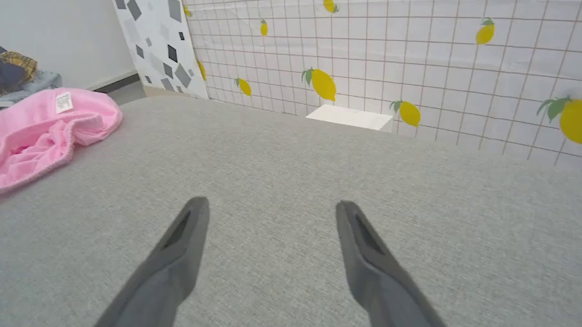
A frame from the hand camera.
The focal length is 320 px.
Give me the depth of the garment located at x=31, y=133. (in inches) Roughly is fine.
Roughly 15 inches from the viewpoint.
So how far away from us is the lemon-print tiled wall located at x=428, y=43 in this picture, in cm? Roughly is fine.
Its depth is about 70 centimeters.
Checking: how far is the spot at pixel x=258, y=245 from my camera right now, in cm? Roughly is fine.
That's 22 centimeters.
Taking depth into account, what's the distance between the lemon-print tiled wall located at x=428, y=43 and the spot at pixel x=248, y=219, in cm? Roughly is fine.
The distance is about 62 centimeters.
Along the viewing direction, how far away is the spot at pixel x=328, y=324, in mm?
The spot at pixel x=328, y=324 sits about 170 millimeters away.
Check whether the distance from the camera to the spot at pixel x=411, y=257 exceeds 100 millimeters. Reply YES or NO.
YES
